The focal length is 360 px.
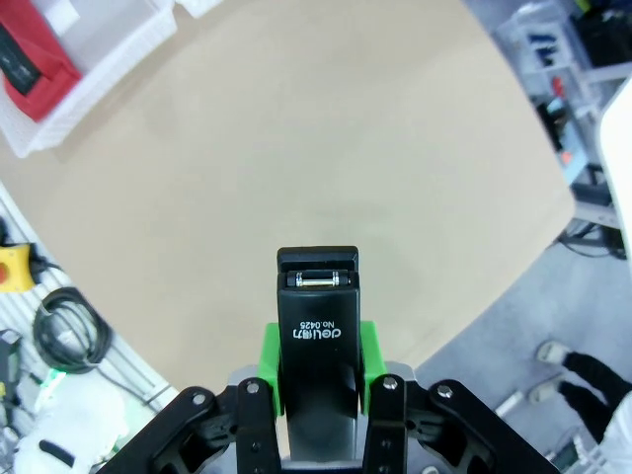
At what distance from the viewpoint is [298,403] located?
0.116 m

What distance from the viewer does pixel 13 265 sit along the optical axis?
41.9cm

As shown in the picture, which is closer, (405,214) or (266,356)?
(266,356)

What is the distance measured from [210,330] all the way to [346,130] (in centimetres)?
27.4

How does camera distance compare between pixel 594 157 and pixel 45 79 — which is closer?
pixel 45 79

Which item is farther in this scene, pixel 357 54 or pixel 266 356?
pixel 357 54

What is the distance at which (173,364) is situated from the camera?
40.4 centimetres

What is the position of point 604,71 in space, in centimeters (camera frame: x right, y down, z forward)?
(133.2, -79.2, 112.7)

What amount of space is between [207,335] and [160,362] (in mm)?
78

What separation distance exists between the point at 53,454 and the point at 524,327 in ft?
6.283

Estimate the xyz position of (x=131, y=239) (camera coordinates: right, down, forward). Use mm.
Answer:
(-207, -4, 366)

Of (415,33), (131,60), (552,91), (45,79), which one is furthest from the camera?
(552,91)

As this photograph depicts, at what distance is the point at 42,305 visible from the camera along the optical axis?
467mm

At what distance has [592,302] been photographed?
5.496 ft

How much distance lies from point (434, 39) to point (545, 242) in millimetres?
314

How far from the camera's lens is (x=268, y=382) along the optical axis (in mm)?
109

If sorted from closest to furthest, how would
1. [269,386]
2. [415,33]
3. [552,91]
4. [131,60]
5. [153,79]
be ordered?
[269,386]
[131,60]
[153,79]
[415,33]
[552,91]

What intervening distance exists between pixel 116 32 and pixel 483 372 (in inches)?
75.32

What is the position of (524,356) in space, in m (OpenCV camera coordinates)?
(1.124, 0.617, 1.649)

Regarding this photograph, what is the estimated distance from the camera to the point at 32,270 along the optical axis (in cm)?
44.8

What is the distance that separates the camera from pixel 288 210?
0.383m

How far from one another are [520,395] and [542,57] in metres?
1.790

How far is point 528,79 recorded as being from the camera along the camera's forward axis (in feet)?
4.183
